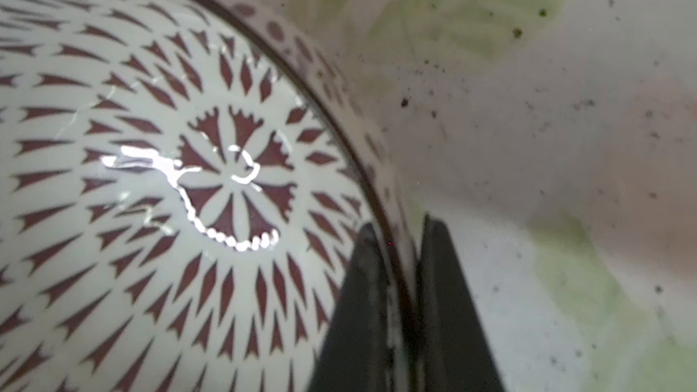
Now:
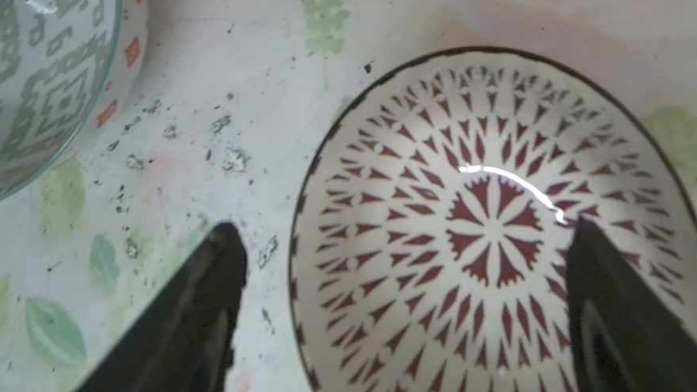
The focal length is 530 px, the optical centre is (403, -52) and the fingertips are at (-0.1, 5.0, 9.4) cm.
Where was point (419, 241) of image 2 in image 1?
[140, 208]
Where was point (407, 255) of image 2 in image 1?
[124, 229]
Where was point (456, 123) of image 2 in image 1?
[140, 49]
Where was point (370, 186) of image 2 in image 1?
[42, 157]
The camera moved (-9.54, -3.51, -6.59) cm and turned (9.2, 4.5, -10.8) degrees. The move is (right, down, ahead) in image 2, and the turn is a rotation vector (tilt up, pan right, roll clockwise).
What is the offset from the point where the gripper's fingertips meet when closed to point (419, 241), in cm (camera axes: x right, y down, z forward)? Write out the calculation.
Match in image 1: (140, 208)
Lens distortion: small
Without the rotation = (140, 208) rotated by (-9.2, -4.5, 10.8) degrees = (-3, 271)
Parallax in x = -3 - 419 = -422 px
Pixels from centre = -3 - 403 = -406 px
Depth = (focal length · move right - pixels from centre · move ahead) / parallax = (530 · (-9.54) - (-406) · (-6.59)) / (-422) = (-5056.2 - 2675.54) / (-422) = -7731.74 / (-422) = 18.3 cm
Right of the camera ≈ 0.6 cm
Down from the camera ≈ 9.4 cm
From the fingertips = (right, down, depth) - fingertips = (0.6, 9.4, 18.3) - (-0.1, 5.0, 9.4) = (0.7, 4.4, 8.9) cm
If I closed now, would that point be between the fingertips? no
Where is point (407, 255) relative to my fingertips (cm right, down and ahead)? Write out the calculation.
Match in image 1: (124, 229)
Lens distortion: small
Without the rotation = (124, 229) rotated by (-9.2, -4.5, 10.8) degrees = (-29, 294)
Parallax in x = -29 - 407 = -436 px
Pixels from centre = -29 - 403 = -432 px
Depth = (focal length · move right - pixels from centre · move ahead) / parallax = (530 · (-9.54) - (-432) · (-6.59)) / (-436) = (-5056.2 - 2846.88) / (-436) = -7903.08 / (-436) = 18.1 cm
Right of the camera ≈ 0.2 cm
Down from the camera ≈ 9.8 cm
From the fingertips = (right, down, depth) - fingertips = (0.2, 9.8, 18.1) - (-0.1, 5.0, 9.4) = (0.3, 4.8, 8.7) cm
If I closed now, would that point be between the fingertips? no
